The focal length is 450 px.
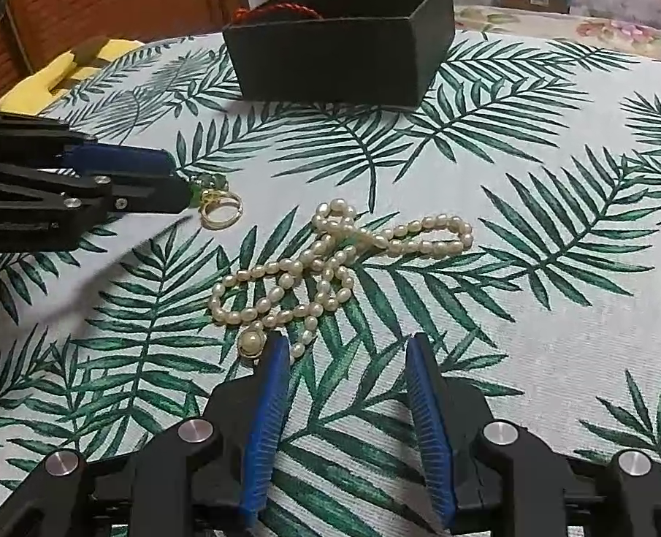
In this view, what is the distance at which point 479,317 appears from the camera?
0.488 feet

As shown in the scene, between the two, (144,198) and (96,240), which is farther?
(96,240)

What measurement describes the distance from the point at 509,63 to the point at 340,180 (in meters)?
0.17

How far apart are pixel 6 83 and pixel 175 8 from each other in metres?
0.58

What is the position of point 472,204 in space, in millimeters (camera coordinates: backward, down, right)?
(-187, -27, 62)

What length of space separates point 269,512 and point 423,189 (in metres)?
0.15

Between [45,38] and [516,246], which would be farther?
[45,38]

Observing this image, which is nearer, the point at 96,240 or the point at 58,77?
the point at 96,240

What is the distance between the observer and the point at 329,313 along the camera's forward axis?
16.3 centimetres

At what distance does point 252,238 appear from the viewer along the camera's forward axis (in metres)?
0.20

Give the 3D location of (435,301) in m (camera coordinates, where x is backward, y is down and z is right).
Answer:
(-0.158, 0.012, 0.037)

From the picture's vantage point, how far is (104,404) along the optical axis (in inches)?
5.94

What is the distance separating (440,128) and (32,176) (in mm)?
200

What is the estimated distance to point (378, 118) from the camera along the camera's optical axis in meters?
0.25

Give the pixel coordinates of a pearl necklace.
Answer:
(327, 266)

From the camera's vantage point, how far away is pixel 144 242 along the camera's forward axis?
0.21 meters

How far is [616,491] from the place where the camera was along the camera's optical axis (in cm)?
6.1

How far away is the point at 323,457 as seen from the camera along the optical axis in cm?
12.7
